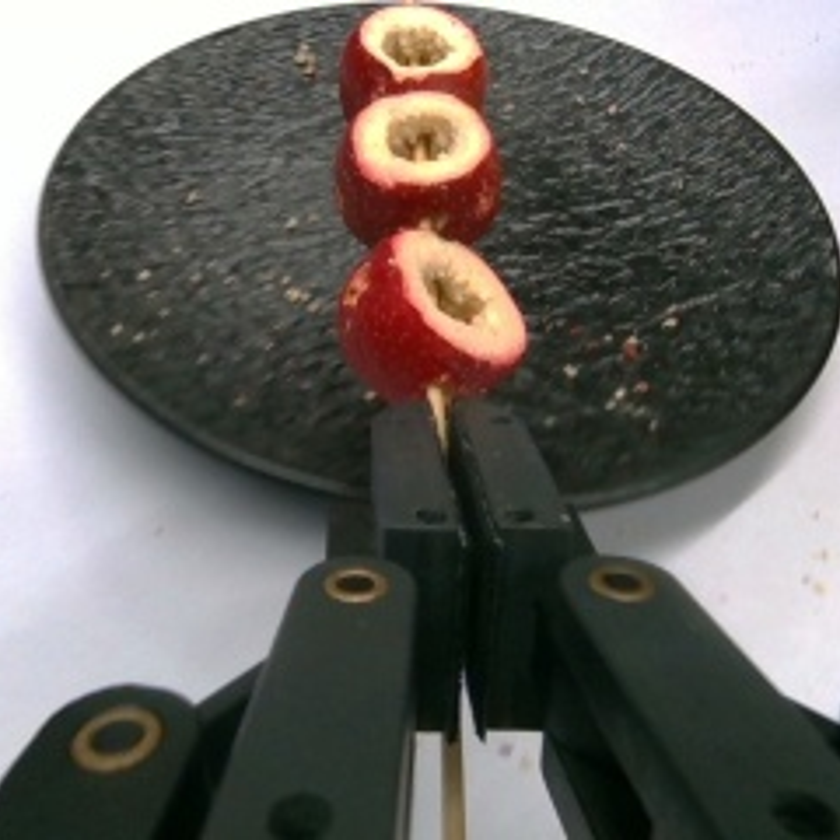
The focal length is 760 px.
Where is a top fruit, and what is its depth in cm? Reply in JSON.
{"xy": [414, 50], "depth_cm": 14.9}
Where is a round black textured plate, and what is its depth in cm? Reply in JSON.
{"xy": [663, 250], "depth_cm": 21.1}
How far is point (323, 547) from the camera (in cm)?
16.2
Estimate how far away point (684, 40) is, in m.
0.313
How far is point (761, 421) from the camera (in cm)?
16.1
